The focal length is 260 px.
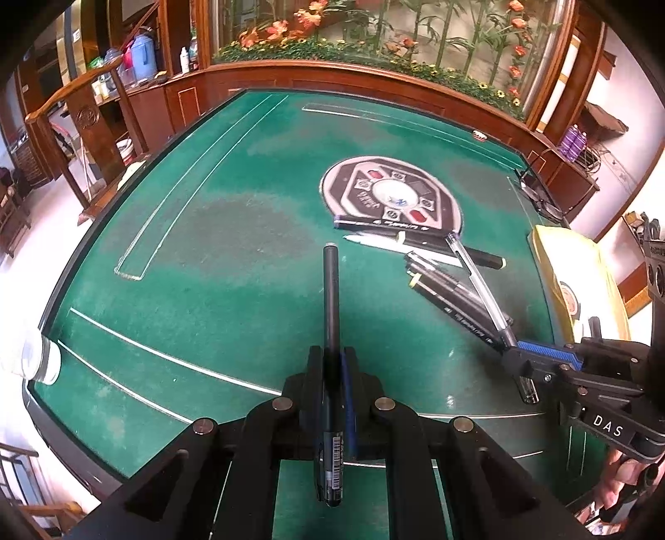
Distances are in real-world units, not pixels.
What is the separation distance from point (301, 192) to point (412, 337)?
213 mm

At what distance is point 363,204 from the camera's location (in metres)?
0.299

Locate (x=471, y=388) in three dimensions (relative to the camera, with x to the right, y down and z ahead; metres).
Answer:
(0.131, 0.093, 0.195)

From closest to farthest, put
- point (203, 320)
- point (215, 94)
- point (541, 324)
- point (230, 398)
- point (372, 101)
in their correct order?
point (230, 398), point (203, 320), point (541, 324), point (372, 101), point (215, 94)

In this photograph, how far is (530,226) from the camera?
33.4cm

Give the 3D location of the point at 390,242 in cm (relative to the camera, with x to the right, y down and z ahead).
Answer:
(6.6, -4.8, 26.7)

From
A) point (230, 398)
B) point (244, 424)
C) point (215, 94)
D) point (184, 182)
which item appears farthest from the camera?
point (215, 94)

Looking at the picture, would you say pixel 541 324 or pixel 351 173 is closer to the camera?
pixel 541 324

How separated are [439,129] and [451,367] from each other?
1.798 ft

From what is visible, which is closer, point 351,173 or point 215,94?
point 351,173

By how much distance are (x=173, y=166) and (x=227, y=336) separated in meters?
0.312

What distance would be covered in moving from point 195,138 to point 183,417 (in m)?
0.458

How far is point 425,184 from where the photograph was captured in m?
0.339

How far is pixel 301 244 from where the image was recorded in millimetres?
258

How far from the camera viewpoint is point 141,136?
2.426ft

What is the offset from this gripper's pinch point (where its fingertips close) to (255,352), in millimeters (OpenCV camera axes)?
(-59, 19, 67)

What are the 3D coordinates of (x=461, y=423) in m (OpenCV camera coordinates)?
(0.042, 0.043, 0.064)

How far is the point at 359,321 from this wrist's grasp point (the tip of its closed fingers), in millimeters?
94

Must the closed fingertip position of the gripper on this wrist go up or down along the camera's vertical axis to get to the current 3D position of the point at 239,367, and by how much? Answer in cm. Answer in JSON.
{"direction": "down", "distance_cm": 3.0}

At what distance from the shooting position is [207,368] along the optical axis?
0.610ft

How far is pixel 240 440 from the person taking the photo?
61mm

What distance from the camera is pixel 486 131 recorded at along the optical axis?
98.2 centimetres

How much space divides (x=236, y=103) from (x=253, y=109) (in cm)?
7.7

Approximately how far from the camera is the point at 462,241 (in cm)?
28.7

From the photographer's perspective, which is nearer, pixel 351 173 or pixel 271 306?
pixel 271 306

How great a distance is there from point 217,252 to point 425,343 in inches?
8.73

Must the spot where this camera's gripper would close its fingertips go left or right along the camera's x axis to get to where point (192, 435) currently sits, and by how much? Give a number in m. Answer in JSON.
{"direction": "left", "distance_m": 0.041}
